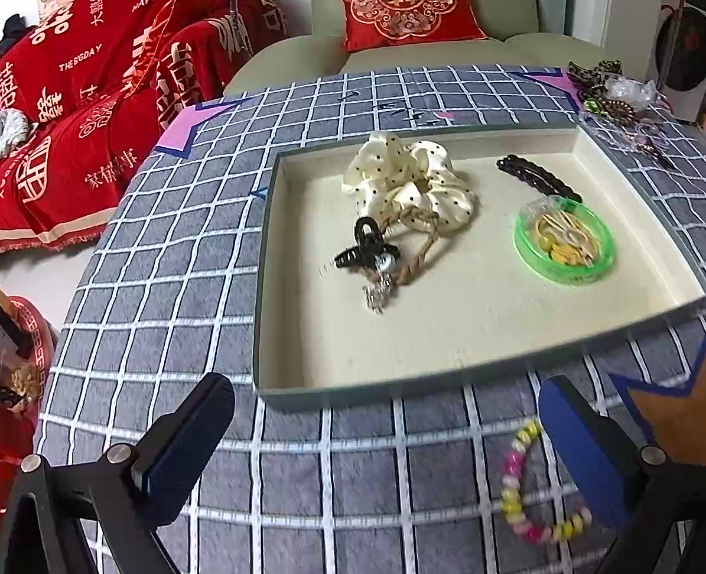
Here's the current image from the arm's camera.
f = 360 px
Between the spot at (293, 196) and the spot at (523, 440), what's closest to the camera?
[1] the spot at (293, 196)
[2] the spot at (523, 440)
-> 2
What is the distance between the spot at (400, 185) and the spot at (296, 408), measured point to point?
[1] 63.1 cm
[2] 122.9 cm
[3] 32.4 cm
[4] 16.6 cm
-> 4
From the camera, how far is the spot at (296, 408)?
[1] 29.3 cm
[2] 18.9 cm
-> 2
